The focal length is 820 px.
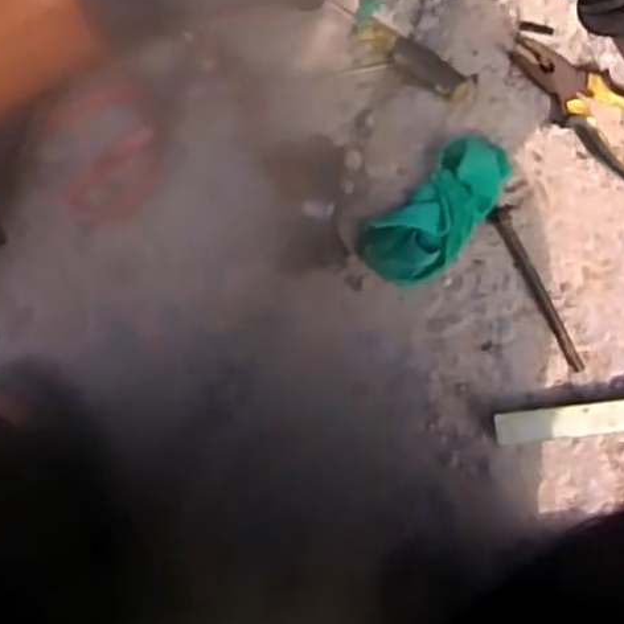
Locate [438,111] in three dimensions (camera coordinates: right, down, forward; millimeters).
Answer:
(107, -171, 680)

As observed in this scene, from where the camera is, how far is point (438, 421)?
0.717 m

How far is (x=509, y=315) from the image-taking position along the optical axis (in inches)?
27.12

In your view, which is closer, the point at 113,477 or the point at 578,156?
the point at 578,156

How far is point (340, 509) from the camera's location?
726 millimetres

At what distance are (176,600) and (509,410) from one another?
30.8cm

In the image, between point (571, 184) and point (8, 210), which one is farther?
point (8, 210)

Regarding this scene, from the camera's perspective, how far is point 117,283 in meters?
0.747

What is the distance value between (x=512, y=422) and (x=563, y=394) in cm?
5.3

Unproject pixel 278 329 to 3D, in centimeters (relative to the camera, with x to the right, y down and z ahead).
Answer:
(-2.6, 1.3, 71.6)

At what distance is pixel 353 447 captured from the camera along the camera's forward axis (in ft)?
2.370

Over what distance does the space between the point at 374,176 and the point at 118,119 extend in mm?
224

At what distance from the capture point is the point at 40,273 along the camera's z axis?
74.8 centimetres

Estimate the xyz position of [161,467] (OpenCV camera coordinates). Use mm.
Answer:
(-120, 126, 737)

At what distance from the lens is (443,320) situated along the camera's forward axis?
27.43 inches

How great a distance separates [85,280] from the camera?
748 millimetres

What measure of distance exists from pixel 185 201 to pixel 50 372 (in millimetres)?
180

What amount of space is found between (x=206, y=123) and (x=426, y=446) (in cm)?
33.5

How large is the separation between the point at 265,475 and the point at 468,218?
273mm

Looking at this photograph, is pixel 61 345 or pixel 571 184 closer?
pixel 571 184

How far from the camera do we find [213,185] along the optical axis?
0.721 metres
